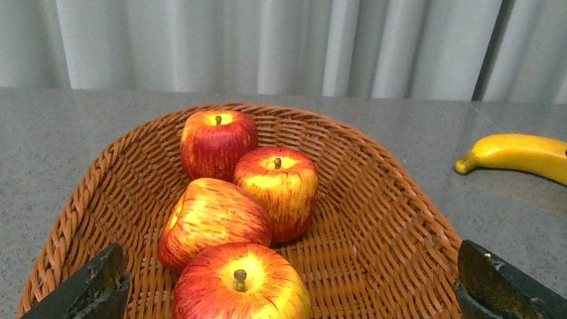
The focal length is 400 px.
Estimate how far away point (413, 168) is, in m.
0.45
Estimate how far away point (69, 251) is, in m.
0.23
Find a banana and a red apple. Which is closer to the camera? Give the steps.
Banana: at (539, 155), depth ≈ 42.0 cm
Red apple: at (279, 175), depth ≈ 28.5 cm
Compare the depths: 28.5 < 42.0
Closer to the camera: red apple
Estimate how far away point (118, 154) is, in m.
0.33
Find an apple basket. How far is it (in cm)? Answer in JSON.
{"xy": [373, 257], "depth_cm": 28.3}
